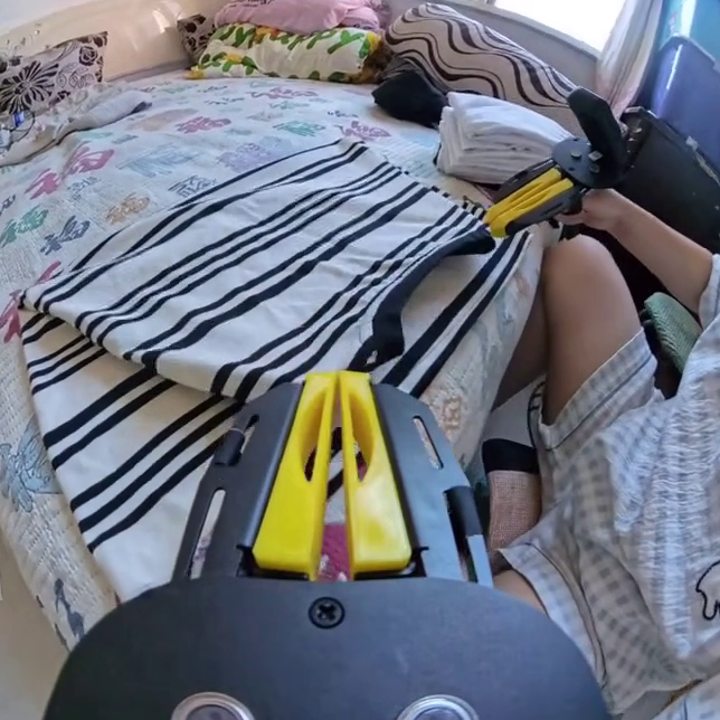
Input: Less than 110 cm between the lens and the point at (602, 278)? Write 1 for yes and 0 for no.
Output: 1
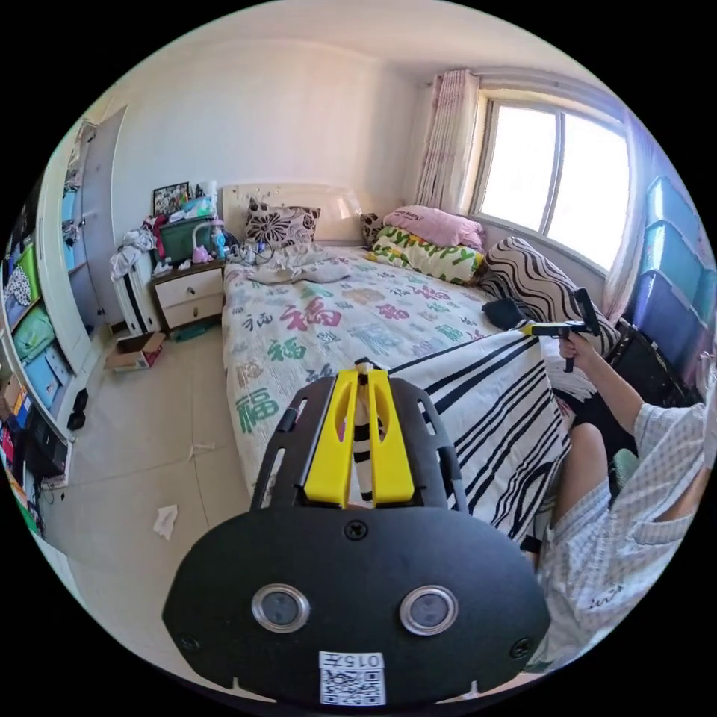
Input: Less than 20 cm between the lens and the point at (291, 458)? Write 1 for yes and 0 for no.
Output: 1
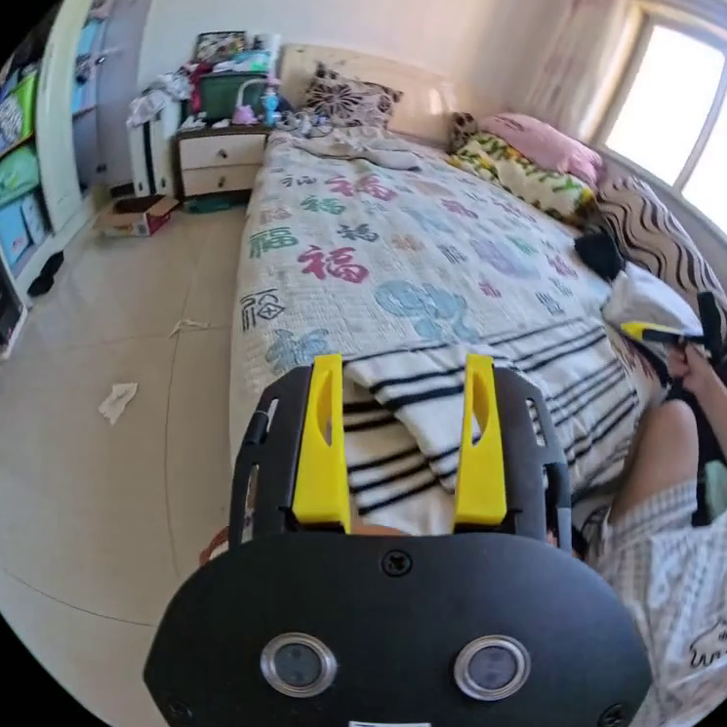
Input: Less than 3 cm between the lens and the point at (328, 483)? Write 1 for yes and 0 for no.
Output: 0
